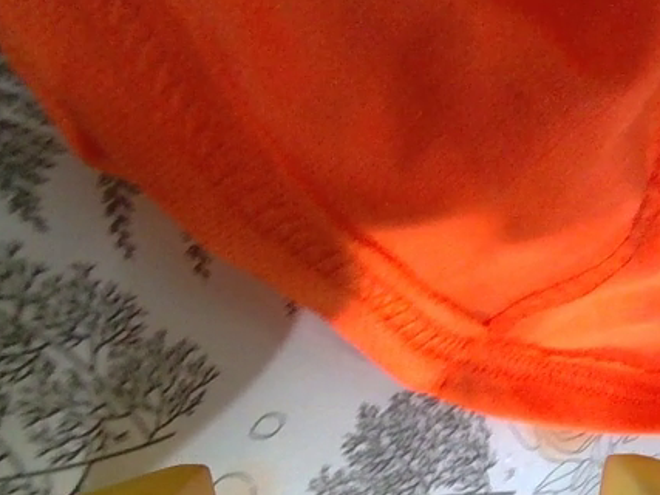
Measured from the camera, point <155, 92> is 9 cm away.
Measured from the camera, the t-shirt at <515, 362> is 13 cm away.
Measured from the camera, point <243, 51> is 10 cm away.
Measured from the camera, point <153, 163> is 10 cm away.
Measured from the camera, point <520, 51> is 10 cm away.
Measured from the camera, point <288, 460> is 11 cm away.
